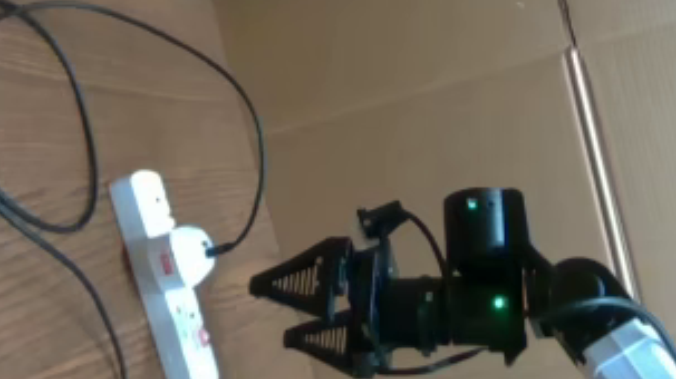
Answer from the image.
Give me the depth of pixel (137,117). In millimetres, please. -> 703
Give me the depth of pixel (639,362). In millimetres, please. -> 515
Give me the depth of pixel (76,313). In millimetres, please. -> 527
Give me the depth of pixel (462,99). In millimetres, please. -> 971
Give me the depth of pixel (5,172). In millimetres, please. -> 492
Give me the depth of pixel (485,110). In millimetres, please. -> 967
